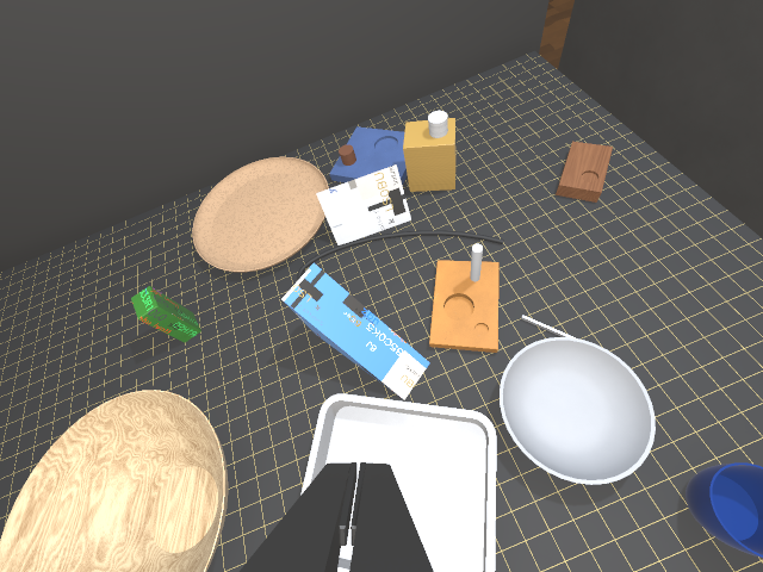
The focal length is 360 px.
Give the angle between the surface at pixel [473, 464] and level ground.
0 deg.
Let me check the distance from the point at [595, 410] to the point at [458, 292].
16.9 centimeters.
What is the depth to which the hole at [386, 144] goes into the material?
0.4 centimeters.
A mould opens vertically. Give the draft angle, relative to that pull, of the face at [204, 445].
37 deg.
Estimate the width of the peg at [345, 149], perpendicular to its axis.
2.2 centimeters.
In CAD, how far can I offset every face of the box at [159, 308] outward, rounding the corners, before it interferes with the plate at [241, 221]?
6.3 centimeters.
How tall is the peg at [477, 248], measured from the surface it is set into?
5.9 centimeters.
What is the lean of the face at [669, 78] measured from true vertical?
0 deg.
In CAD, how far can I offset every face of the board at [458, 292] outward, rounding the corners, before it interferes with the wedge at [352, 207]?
7.9 centimeters.
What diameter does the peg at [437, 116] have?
2.3 centimeters.
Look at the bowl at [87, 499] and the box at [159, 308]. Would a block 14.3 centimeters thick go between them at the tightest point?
No.
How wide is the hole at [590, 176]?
1.9 centimeters.
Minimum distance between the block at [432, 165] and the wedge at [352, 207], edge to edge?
2.0 centimeters.
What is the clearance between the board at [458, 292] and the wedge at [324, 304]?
1.5 centimeters.
